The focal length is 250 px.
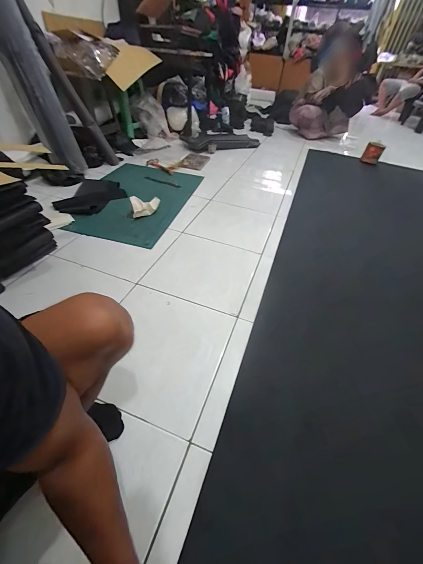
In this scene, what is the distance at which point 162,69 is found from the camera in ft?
6.601

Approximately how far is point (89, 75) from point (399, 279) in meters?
2.908

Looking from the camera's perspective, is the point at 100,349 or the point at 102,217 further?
the point at 102,217

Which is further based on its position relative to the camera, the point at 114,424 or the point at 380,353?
the point at 380,353

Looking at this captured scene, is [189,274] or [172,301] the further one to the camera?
[189,274]

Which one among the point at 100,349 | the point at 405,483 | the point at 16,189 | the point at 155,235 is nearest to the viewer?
the point at 100,349

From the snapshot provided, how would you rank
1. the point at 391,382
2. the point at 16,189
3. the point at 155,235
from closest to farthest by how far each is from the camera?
the point at 391,382, the point at 16,189, the point at 155,235

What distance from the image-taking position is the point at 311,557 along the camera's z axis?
0.455 metres

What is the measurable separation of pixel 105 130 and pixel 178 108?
694 millimetres

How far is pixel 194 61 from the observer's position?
213.8cm

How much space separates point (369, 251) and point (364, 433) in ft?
7.278

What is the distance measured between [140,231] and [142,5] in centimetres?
205.8

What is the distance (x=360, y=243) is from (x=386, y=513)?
2361 millimetres

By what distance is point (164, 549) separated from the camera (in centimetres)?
44.4

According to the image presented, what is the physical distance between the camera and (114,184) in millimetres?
1483

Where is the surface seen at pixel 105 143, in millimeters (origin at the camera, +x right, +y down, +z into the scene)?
(-734, -955, 1709)

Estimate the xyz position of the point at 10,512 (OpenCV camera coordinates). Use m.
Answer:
(-0.370, 0.424, 0.456)

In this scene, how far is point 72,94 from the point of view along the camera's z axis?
1570 mm

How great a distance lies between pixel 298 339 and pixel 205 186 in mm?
1230

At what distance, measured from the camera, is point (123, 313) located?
0.385 meters

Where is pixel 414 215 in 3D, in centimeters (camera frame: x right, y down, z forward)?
(177.4, -58.7, 216.5)

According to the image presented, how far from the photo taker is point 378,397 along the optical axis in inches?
24.32

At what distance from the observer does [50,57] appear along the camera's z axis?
1446 millimetres
